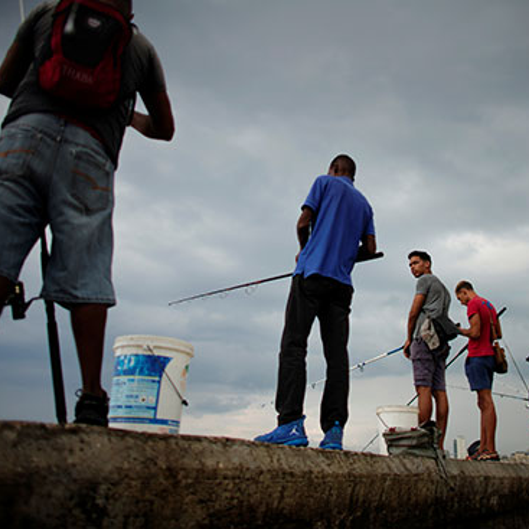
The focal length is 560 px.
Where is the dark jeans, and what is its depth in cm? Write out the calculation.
Location: (333, 349)
Endpoints: (319, 276), (322, 428)
Size in pixels = √((322 − 319)² + (428 − 276)²) = 152 px
Physical size ≈ 84.2 cm
Depth = focal length × physical size / size in pixels = 560 × 84.2 / 152 = 310.2 cm
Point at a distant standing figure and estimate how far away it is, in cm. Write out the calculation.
Location: (325, 301)
Endpoints: (301, 446), (345, 154)
Size in pixels = √((345 − 301)² + (446 − 154)²) = 295 px
Physical size ≈ 167.3 cm
Depth = focal length × physical size / size in pixels = 560 × 167.3 / 295 = 317.6 cm
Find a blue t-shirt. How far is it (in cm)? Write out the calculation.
Location: (335, 228)
Endpoints: (326, 276), (345, 176)
Size in pixels = √((345 − 326)² + (276 − 176)²) = 102 px
Physical size ≈ 60.3 cm
Depth = focal length × physical size / size in pixels = 560 × 60.3 / 102 = 331.1 cm
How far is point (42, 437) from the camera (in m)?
1.435
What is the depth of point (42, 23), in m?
2.046
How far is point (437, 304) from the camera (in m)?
4.713
